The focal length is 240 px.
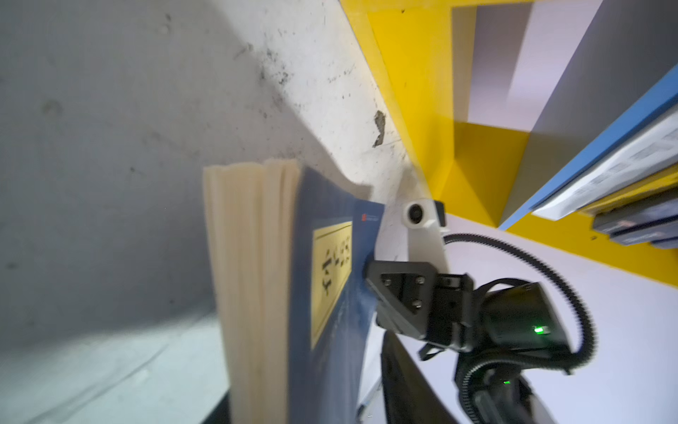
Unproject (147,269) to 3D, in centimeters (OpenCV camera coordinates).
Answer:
(-6.4, 2.0, 8.3)

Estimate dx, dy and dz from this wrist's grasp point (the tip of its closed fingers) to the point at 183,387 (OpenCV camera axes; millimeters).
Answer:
(-68, 26, 16)

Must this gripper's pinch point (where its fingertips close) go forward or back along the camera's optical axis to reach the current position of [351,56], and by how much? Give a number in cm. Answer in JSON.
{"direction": "forward", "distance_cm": 4.4}

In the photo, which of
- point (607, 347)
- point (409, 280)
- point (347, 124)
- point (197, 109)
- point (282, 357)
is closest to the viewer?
point (282, 357)

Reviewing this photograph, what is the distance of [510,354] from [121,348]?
1.051ft

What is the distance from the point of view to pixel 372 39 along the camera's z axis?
0.134 metres

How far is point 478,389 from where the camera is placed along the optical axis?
0.253 metres

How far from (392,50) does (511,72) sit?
50.6 centimetres

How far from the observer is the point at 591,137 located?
0.155 metres

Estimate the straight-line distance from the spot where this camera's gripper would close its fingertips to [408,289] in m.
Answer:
0.161

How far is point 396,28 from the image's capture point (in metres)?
0.149

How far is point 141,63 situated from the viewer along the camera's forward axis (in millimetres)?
65

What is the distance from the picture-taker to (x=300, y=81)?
0.373 ft

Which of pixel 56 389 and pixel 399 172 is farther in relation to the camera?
pixel 399 172

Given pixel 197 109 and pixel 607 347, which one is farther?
pixel 607 347

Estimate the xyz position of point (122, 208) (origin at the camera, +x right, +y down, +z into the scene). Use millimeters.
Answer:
(-63, 0, 71)

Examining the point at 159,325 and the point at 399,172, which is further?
the point at 399,172

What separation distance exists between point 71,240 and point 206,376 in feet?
0.298

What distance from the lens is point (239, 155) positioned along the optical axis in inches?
3.89

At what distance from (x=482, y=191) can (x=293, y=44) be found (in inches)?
20.92

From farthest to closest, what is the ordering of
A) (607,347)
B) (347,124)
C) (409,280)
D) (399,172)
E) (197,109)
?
(607,347) → (399,172) → (409,280) → (347,124) → (197,109)

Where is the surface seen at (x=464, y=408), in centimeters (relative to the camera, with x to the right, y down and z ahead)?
(14.7, 20.8, 26.4)

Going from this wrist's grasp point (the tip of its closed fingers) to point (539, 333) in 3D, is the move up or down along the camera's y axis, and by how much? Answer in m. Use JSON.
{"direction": "down", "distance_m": 0.060}

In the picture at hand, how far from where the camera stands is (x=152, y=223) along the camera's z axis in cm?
7.9

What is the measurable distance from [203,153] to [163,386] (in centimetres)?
9.4

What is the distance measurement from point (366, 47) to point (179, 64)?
0.349ft

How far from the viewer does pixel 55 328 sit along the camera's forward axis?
6.7 cm
